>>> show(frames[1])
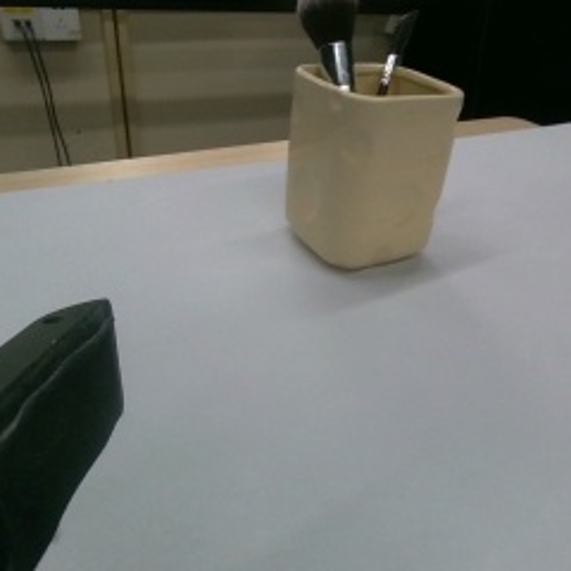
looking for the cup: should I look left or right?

right

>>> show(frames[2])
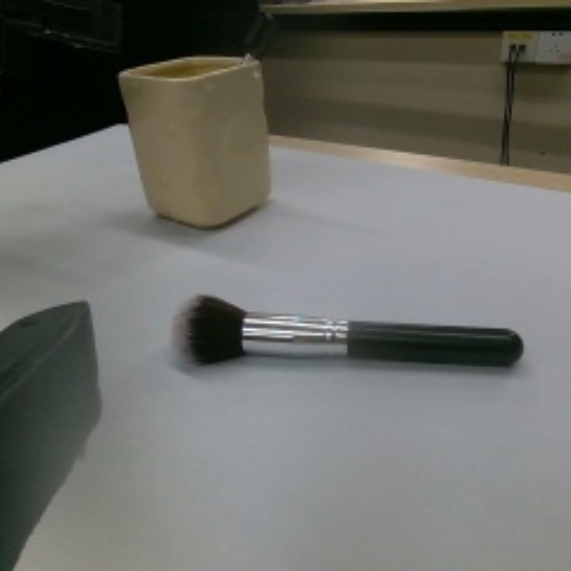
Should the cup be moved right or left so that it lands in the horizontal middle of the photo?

right

